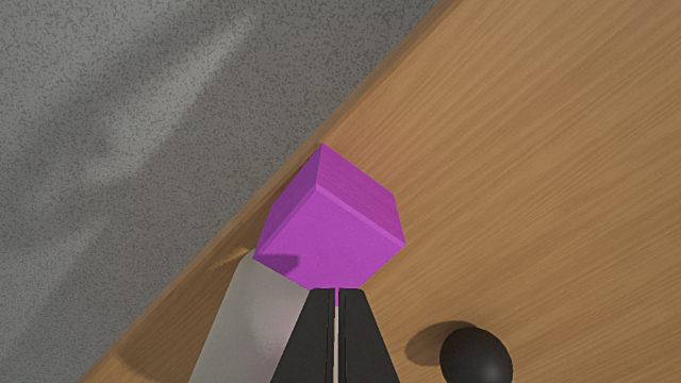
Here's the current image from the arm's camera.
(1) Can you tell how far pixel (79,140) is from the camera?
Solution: Approx. 36.1 in
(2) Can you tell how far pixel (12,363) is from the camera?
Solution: Approx. 54.5 in
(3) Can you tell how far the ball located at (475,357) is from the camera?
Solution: Approx. 7.2 in
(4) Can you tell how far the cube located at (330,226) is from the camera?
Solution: Approx. 4.9 in
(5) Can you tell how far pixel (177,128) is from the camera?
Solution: Approx. 35.3 in
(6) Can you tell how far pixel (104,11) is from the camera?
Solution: Approx. 30.2 in
